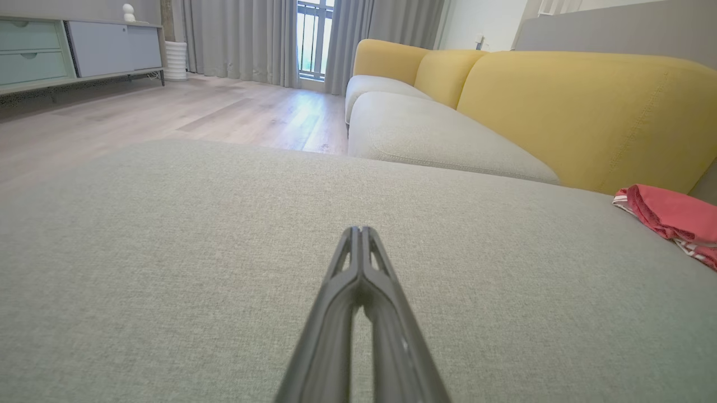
Input: What distance separates the surface at (586, 136) from the camera?
Output: 0.716 meters
Input: Who's closer to the camera, the surface at (484, 54) or the surface at (59, 189)?
Output: the surface at (59, 189)
Input: Pick the farther one: the surface at (528, 214) or the surface at (124, 209).
Output: the surface at (528, 214)
Input: Tell me how far into the scene the surface at (99, 335) sits, measured from the camera.
Output: 0.156 meters
Input: So how far away from us is the surface at (284, 98) in this picture?
Output: 2.727 meters
